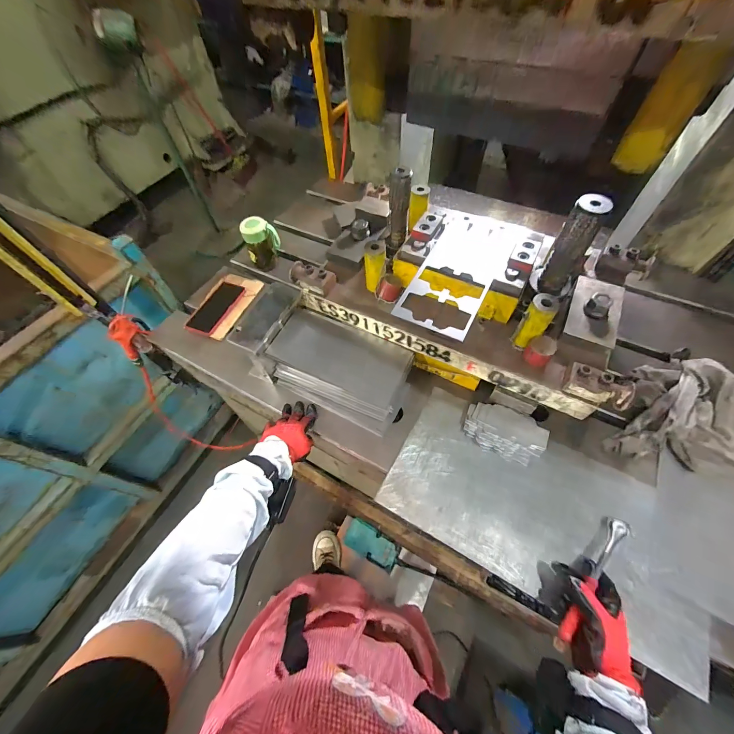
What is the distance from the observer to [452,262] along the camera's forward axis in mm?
569

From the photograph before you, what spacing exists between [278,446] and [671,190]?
101.4 cm

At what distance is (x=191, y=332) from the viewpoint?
0.766m

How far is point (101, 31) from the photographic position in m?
1.528

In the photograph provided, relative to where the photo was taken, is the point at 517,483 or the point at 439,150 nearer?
the point at 517,483

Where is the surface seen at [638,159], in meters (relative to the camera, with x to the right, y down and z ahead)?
(0.259, -0.198, 0.307)

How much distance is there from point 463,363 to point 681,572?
47.2 cm

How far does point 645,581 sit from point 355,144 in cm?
125.9

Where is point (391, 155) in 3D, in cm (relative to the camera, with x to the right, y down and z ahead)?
(7.5, -64.1, 97.5)

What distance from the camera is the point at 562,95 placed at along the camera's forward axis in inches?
13.05

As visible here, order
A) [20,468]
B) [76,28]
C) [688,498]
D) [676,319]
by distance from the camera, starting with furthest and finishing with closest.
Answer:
[76,28] > [20,468] > [676,319] > [688,498]

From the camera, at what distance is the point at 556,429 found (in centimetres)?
61.5

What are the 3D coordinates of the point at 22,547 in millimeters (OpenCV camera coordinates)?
(-1080, 565, 1008)

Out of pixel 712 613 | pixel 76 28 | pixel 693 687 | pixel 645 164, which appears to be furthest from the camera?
pixel 76 28

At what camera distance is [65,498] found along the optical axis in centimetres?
105.5

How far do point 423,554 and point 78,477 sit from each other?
47.94 inches

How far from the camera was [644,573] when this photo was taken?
0.504 meters

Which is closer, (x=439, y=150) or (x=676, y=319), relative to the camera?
(x=676, y=319)

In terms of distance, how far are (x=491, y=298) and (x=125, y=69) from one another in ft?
7.732

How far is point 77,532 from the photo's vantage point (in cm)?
117.4

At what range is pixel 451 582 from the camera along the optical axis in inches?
49.04

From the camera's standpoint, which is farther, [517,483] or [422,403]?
[422,403]

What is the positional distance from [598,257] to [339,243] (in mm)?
543
